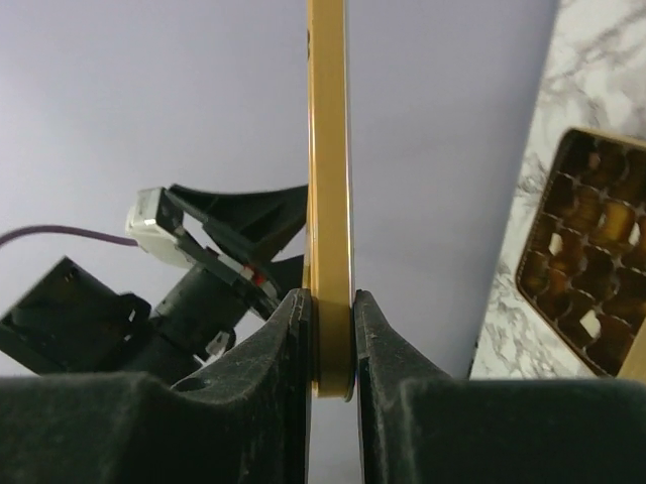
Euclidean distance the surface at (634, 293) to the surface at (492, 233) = 36.3 cm.
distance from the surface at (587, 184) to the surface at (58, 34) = 65.5 cm.
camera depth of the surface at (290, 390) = 8.5 cm.
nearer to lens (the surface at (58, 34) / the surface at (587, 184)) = The surface at (587, 184).
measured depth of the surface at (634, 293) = 32.1 cm.
